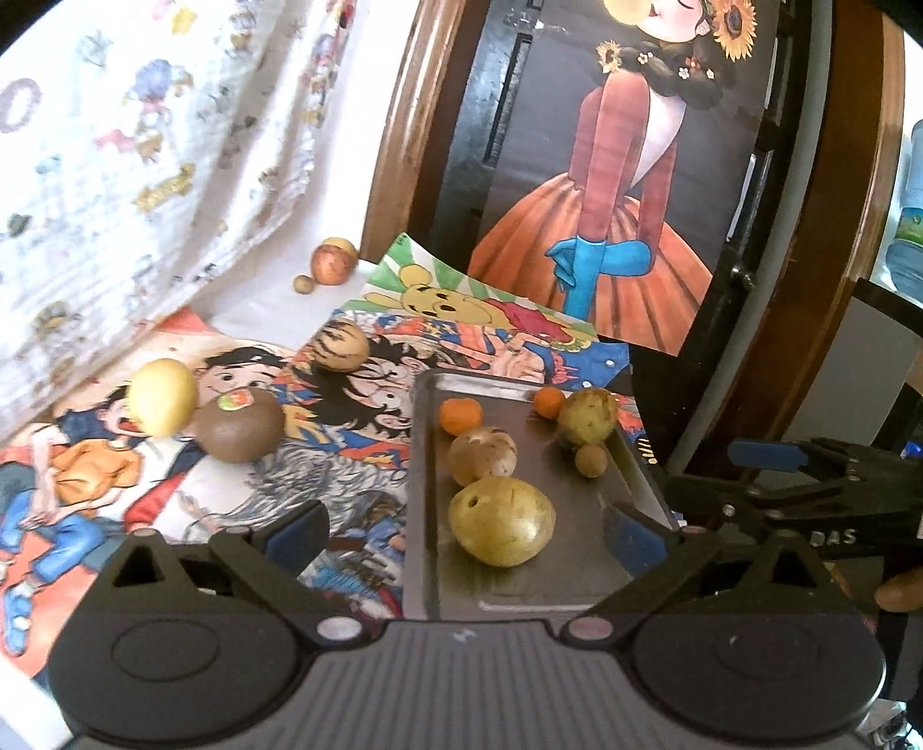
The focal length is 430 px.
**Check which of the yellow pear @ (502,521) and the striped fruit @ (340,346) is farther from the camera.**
the striped fruit

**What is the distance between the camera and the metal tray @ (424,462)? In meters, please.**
0.300 m

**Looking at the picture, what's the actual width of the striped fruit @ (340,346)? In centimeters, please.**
5.0 cm

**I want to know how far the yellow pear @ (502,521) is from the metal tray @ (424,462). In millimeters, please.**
90 mm

